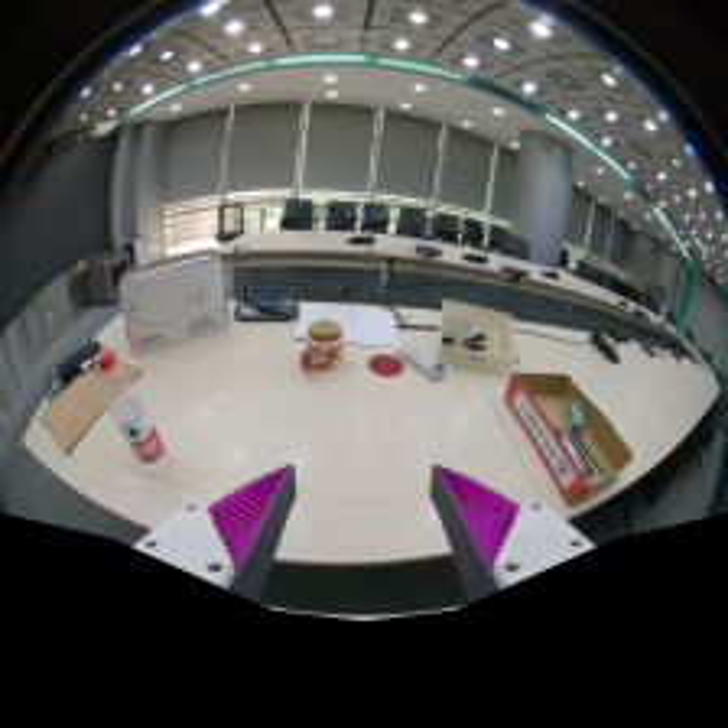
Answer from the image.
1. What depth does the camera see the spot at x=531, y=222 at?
Estimated at 352.9 centimeters.
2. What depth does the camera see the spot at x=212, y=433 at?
Estimated at 46.2 centimeters.
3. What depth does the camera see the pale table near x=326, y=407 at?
Estimated at 55.9 centimeters.
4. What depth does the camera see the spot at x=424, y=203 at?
Estimated at 495.6 centimeters.
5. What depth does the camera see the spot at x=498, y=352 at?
Estimated at 72.8 centimeters.
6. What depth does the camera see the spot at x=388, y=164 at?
Estimated at 437.0 centimeters.
